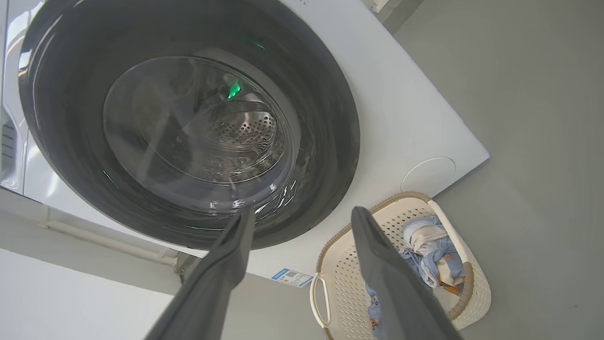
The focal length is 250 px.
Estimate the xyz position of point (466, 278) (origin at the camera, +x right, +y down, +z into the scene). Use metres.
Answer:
(0.206, 0.136, 0.306)

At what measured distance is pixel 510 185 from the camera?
0.43m

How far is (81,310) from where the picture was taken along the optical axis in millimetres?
1199

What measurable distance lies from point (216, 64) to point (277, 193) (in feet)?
0.78

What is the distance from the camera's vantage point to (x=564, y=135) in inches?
15.77

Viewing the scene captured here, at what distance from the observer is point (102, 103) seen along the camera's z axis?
0.33m

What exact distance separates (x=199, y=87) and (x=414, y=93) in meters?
0.32

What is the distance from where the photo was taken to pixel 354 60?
1.077ft

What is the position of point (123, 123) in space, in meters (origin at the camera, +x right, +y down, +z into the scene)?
(-0.274, -0.072, 0.366)

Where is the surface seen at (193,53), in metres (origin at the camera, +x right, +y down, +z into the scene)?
(-0.131, -0.141, 0.294)

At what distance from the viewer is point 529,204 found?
0.40m

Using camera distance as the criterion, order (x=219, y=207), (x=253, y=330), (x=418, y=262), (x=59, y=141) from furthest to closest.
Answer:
(x=253, y=330)
(x=219, y=207)
(x=418, y=262)
(x=59, y=141)

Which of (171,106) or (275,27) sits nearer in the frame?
(275,27)

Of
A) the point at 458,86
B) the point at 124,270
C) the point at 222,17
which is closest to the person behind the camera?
the point at 222,17

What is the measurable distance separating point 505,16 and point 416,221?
1.967 ft

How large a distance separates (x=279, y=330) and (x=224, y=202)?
0.49m

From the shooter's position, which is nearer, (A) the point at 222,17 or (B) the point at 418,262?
(A) the point at 222,17

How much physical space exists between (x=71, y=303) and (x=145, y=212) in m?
1.32

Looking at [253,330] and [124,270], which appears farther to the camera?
[124,270]

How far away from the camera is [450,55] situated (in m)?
0.70

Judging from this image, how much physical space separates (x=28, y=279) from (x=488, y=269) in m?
1.83

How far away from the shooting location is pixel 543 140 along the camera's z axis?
42.1 cm

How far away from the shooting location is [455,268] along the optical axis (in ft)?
1.20
